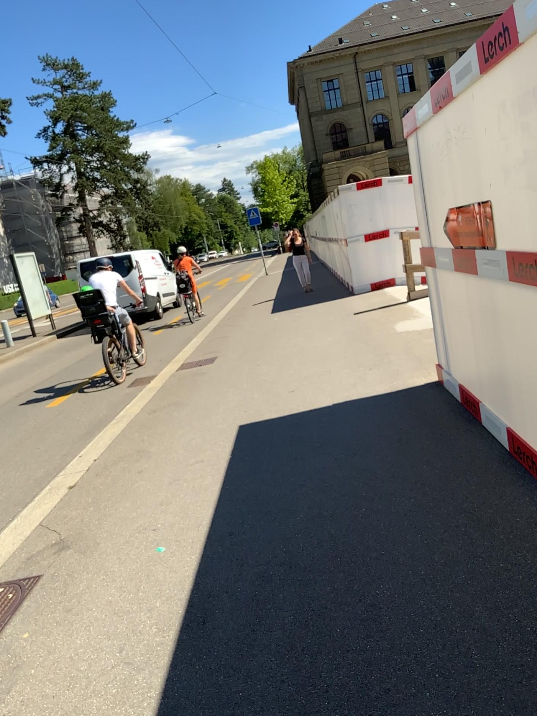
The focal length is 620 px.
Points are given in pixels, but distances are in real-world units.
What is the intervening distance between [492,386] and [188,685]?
2282 mm

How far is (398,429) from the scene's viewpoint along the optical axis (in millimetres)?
4190

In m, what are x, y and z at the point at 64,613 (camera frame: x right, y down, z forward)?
(-0.91, 1.15, 2.78)

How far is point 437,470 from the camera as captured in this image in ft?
11.3

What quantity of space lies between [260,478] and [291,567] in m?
1.13

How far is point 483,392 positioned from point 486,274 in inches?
32.2

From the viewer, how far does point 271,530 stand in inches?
123

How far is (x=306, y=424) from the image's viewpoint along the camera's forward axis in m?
4.72

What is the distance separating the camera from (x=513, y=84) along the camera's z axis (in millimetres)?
2460

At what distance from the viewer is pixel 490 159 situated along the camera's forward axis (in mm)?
2907

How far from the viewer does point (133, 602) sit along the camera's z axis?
2.74m

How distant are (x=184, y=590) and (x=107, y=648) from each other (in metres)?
0.42

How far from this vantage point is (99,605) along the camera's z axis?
2.79m

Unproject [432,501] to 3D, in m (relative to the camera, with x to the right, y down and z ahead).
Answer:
(0.81, 0.71, 3.07)

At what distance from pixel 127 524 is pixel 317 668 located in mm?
1851

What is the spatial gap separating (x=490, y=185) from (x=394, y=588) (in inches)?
75.1

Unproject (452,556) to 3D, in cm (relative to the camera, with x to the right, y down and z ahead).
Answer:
(76, 82, 256)

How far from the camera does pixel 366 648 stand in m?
2.13
